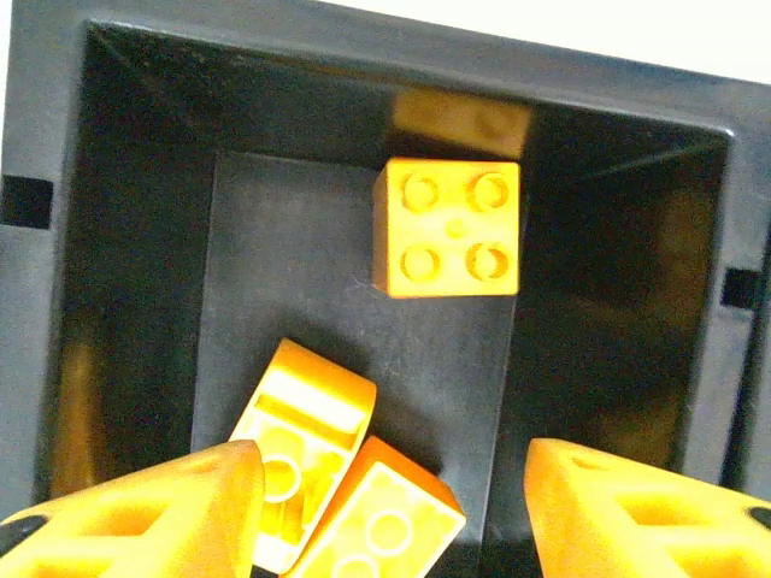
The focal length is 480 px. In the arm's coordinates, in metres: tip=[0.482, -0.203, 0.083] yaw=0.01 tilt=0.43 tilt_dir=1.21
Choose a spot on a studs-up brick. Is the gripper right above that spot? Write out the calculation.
Studs-up brick: at (451, 228)
Spot straight below the gripper: (370, 406)
Gap right in the image ≈ 0.016 m
Gap up in the image ≈ 0.048 m
Image right, in the arm's axes = (cos(yaw), sin(yaw)) = (cos(0.01), sin(0.01)) = (1.000, 0.010)
Image up, in the arm's axes = (-sin(yaw), cos(yaw)) = (-0.010, 1.000)
Move = gap right * image right + gap up * image up = 0.016 * (1.000, 0.010) + 0.048 * (-0.010, 1.000) = (0.016, 0.048) m
Target = tip + move = (0.482, -0.203) + (0.016, 0.048) = (0.498, -0.155) m
Distance to move = sqrt(0.016^2 + 0.048^2) = 0.051 m
Lined up (within 0.02 m)? 0.051 >= 0.02, so no
